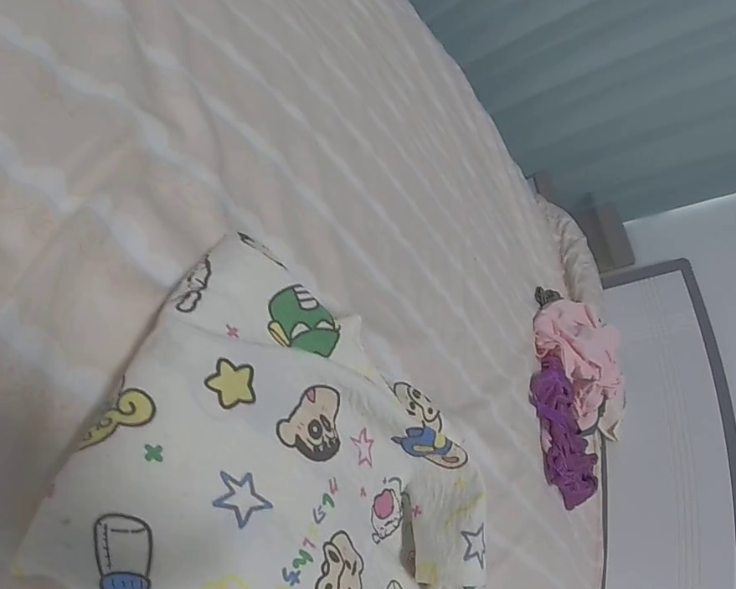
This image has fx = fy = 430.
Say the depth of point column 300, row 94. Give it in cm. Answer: 41.2 centimeters.
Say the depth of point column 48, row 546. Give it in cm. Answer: 10.2 centimeters.
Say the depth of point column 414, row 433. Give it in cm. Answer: 25.5 centimeters.
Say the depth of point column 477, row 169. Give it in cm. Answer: 90.3 centimeters.
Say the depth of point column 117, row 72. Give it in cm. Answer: 23.7 centimeters.
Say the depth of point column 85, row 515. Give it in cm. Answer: 11.4 centimeters.
